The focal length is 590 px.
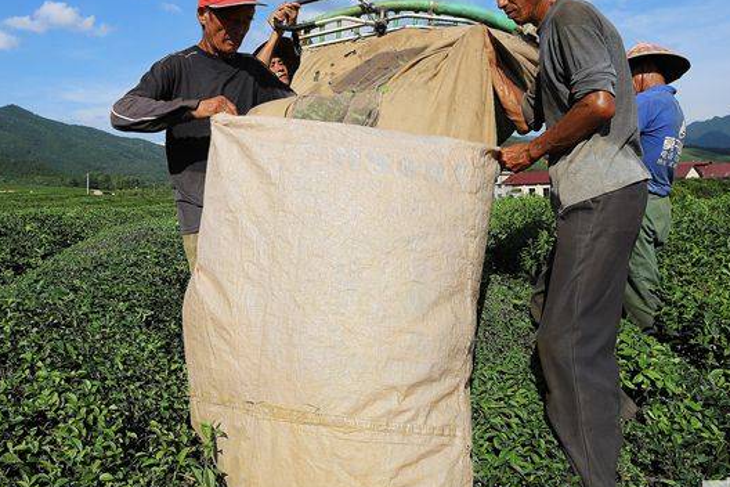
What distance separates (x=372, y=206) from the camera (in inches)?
69.2

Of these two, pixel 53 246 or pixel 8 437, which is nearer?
pixel 8 437

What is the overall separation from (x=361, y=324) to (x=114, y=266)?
3.65 metres

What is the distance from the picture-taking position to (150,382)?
2.82 metres

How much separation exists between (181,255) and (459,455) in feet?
15.7

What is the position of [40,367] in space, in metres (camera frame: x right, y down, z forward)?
(-1.41, 0.53, 2.56)

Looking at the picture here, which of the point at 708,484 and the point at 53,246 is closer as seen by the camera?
the point at 708,484

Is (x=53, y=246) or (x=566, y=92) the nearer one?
(x=566, y=92)

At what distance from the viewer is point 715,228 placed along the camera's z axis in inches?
243

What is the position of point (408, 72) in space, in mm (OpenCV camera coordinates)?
(165, -660, 2237)

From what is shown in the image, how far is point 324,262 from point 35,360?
1737 mm

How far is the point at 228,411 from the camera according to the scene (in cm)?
195

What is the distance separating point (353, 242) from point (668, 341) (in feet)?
10.6

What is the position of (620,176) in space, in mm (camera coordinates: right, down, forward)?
(919, -251, 2193)

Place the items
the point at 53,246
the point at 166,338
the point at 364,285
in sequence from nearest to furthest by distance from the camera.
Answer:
the point at 364,285
the point at 166,338
the point at 53,246

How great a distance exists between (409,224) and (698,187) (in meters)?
25.5

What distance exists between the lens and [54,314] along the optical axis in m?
3.24

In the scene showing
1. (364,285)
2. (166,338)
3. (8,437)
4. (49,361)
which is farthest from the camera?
(166,338)

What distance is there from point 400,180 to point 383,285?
31 cm

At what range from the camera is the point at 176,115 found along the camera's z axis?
2172 mm

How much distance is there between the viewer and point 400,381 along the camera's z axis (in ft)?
5.73

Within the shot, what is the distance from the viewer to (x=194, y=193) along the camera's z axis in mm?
2500

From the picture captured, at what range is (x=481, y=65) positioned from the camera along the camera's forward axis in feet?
7.23
